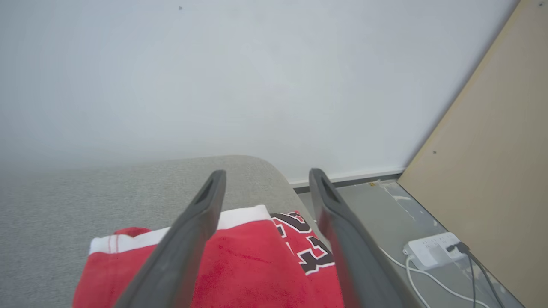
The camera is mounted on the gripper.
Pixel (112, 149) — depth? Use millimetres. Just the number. 446
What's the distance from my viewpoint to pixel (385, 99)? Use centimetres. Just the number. 57.7
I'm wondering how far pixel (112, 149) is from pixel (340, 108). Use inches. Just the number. 21.6
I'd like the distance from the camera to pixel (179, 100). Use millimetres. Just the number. 426
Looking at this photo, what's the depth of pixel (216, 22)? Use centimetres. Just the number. 36.2
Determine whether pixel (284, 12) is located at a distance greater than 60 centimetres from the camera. No
